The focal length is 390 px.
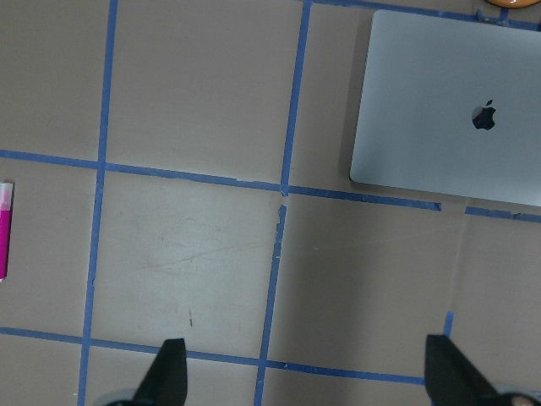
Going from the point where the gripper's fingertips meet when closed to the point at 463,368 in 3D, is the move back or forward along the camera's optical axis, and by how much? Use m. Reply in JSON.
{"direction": "back", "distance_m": 0.041}

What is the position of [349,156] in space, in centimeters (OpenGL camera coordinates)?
(9.7, 5.8, -50.3)

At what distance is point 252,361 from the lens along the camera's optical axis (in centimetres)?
53.1

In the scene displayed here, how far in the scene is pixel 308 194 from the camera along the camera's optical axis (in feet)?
1.667

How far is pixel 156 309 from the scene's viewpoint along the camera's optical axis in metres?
0.524

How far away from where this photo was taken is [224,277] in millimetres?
519

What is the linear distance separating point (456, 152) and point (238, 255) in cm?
30.8

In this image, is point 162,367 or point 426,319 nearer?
point 162,367

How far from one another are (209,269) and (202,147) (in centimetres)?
16.0

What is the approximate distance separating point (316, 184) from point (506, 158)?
9.56 inches

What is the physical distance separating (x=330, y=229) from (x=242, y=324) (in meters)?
0.174

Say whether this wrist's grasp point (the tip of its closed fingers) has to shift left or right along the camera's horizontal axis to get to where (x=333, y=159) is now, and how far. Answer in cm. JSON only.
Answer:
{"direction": "right", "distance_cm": 6.4}

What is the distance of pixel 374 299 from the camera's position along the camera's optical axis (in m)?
0.521

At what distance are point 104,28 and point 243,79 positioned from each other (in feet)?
0.608

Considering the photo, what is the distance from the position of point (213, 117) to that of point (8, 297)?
367mm

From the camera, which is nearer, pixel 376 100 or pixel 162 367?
pixel 162 367

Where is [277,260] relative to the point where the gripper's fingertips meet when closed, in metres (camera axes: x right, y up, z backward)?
(-0.007, -0.018, -0.356)

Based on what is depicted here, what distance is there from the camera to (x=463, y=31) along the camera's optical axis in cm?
48.1

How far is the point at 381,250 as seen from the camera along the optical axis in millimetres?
515

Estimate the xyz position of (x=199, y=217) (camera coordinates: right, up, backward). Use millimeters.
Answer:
(-98, -20, -512)

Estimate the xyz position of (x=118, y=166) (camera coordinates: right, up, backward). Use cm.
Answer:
(-20.1, 4.7, -50.6)

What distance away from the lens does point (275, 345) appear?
1.733 feet

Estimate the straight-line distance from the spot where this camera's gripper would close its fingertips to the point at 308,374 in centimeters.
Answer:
41.3

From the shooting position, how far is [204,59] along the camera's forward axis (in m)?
0.492
